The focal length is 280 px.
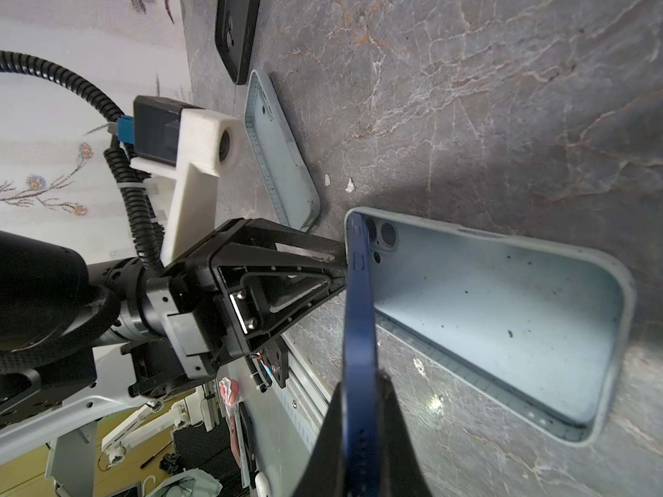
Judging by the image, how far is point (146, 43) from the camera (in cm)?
52.7

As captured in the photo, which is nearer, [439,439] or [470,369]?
[470,369]

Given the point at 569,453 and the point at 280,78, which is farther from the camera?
the point at 280,78

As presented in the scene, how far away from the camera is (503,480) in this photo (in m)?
0.142

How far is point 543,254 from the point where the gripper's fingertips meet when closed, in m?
0.087

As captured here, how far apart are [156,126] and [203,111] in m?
0.025

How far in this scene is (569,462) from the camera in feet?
0.367

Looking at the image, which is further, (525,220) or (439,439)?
(439,439)

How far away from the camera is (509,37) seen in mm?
98

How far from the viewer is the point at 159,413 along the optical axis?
1.190 meters

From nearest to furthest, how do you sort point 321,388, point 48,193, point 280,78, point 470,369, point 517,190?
point 517,190 < point 470,369 < point 280,78 < point 321,388 < point 48,193

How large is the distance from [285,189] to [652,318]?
268 mm

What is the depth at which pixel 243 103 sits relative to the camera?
13.60 inches

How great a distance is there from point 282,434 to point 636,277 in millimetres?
517

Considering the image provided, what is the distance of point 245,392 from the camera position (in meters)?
0.669

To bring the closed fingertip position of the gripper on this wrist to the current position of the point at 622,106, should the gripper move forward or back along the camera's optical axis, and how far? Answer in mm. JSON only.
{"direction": "back", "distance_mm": 19}

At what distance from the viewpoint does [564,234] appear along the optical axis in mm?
96

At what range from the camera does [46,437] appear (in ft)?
1.091

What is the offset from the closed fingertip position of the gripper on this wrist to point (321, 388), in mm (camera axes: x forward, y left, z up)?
(219, 19, -95)

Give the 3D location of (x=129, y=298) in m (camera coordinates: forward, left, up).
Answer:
(0.196, 0.126, -0.029)

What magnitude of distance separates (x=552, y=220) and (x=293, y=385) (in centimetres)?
36.3

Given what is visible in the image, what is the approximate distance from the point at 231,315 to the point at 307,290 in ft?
0.162

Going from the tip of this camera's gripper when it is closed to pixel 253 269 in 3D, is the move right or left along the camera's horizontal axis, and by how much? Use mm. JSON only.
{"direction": "left", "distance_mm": 55}

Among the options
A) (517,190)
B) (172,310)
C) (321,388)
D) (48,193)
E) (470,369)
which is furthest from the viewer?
(48,193)

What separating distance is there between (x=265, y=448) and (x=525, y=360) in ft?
2.089

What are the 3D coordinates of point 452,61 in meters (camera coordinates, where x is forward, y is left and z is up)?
(0.119, -0.055, 0.080)

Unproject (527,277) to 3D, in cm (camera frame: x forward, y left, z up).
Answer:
(11.0, -8.3, -1.2)
